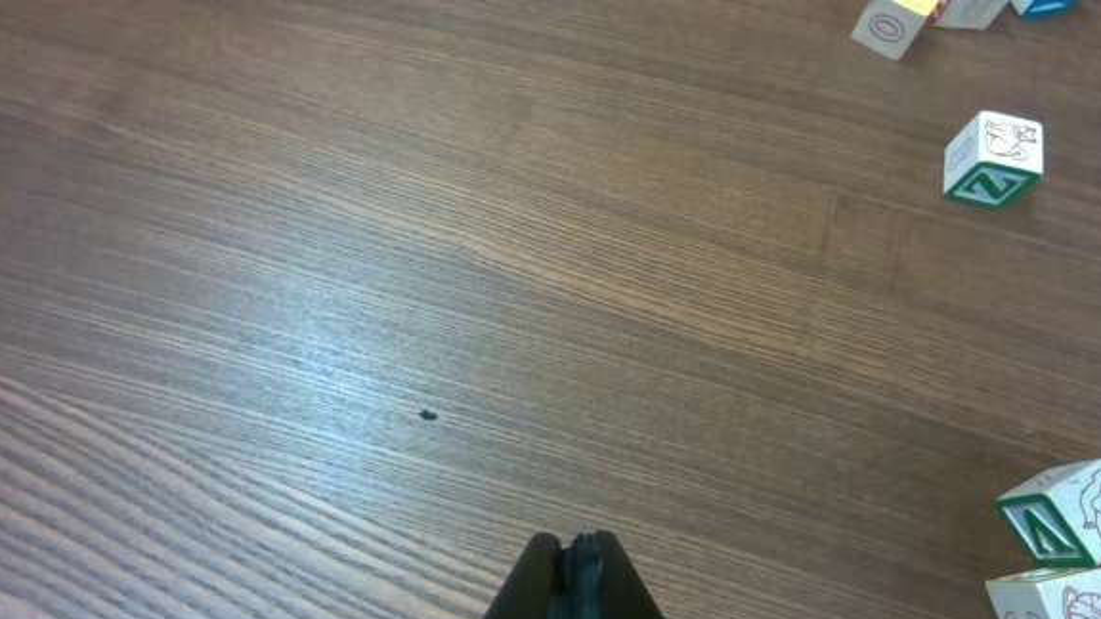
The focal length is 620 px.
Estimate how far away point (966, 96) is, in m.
0.34
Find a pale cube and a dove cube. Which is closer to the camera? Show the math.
Pale cube: at (994, 151), depth: about 28.5 cm
Dove cube: at (1077, 516), depth: about 22.6 cm
Compare the depths: 22.6 < 28.5
Closer to the camera: dove cube
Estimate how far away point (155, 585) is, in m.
0.23
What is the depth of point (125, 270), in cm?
28.2
